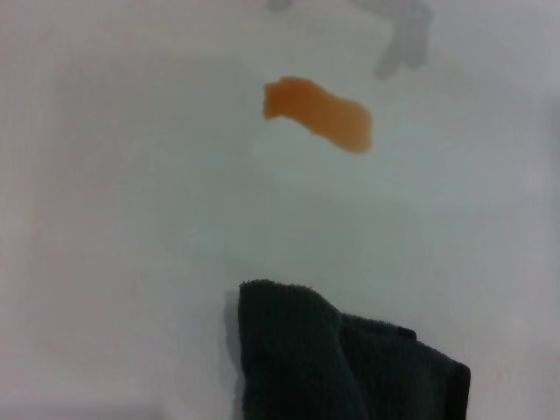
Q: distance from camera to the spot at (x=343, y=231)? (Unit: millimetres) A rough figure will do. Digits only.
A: 249
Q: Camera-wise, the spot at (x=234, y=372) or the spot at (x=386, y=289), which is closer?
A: spot at (x=234, y=372)
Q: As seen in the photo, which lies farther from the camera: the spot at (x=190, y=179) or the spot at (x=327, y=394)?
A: spot at (x=190, y=179)
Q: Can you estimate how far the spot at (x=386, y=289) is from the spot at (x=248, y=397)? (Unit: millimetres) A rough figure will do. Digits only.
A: 80
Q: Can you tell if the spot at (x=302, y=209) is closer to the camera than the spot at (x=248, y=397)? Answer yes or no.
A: No.
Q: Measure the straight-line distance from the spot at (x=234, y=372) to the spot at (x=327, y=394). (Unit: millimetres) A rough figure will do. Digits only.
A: 39
